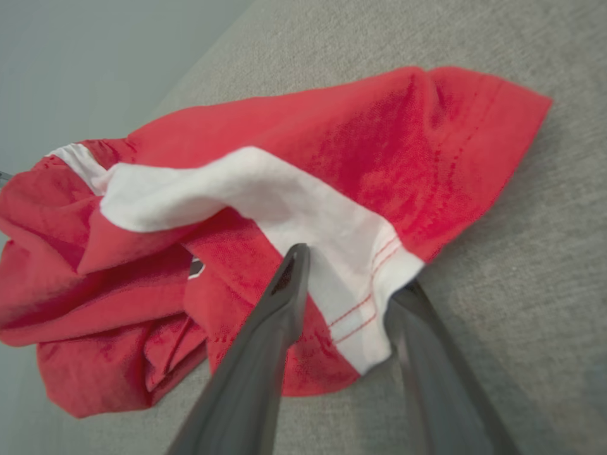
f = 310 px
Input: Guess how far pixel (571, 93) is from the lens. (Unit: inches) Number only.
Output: 2.9
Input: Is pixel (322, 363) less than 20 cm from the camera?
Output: Yes.
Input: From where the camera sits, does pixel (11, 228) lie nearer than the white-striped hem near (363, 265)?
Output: No.
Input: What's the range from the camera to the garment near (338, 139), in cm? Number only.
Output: 9.6
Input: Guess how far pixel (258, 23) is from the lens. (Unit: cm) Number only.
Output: 23.2
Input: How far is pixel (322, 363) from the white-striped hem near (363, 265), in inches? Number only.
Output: 1.4
